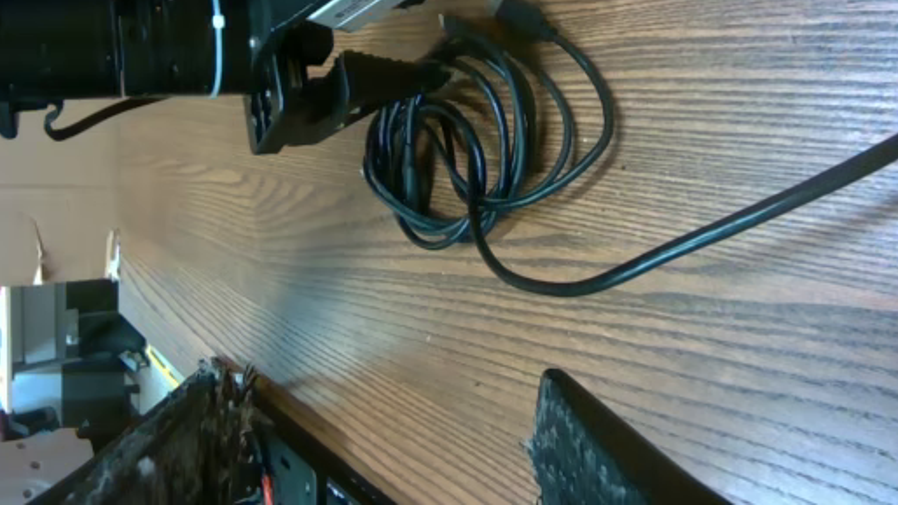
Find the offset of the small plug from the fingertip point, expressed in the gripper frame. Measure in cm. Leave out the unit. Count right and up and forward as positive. (5.9, 3.3, 22.5)
